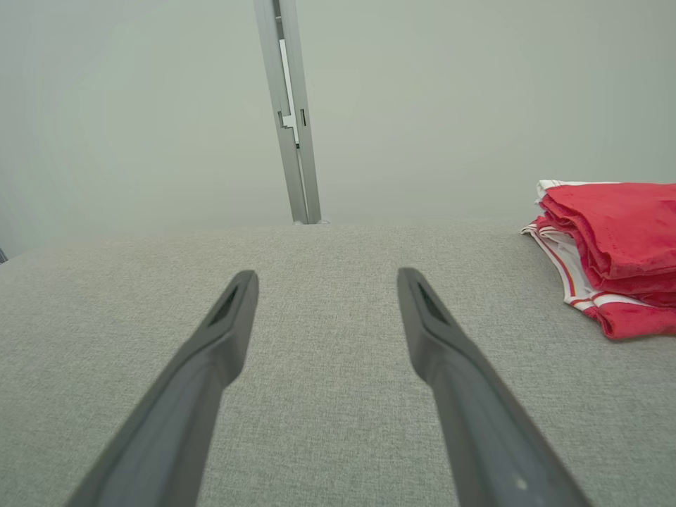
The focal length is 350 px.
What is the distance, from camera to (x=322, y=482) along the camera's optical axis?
0.201 metres

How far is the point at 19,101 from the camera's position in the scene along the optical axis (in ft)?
2.637

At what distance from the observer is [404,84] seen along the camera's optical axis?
71.5cm

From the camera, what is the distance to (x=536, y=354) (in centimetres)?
26.1

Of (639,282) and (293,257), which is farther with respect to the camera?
(293,257)

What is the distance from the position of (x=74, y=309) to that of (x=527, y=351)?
447mm

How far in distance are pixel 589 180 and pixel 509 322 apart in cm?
65.9

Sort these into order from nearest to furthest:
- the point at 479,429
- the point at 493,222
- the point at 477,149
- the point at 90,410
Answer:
the point at 479,429, the point at 90,410, the point at 493,222, the point at 477,149

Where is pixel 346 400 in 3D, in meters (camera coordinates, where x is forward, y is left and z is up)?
(0.241, -0.006, -0.101)

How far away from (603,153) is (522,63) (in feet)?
0.850

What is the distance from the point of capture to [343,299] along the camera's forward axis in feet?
1.096

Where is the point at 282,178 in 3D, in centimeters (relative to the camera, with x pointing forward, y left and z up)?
(84.0, 13.6, 18.2)

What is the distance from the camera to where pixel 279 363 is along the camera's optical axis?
0.272 metres

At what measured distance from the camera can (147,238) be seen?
537mm

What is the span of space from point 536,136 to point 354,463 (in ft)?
2.494

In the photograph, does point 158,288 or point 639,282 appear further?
point 158,288

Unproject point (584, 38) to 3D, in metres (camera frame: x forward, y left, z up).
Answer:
(0.649, -0.456, 0.398)

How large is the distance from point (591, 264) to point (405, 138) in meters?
0.540

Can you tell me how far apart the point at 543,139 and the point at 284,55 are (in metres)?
0.566

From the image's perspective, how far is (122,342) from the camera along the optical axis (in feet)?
1.019

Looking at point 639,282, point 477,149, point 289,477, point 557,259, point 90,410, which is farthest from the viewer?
point 477,149

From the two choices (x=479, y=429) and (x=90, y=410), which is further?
(x=90, y=410)

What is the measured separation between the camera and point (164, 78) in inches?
29.66
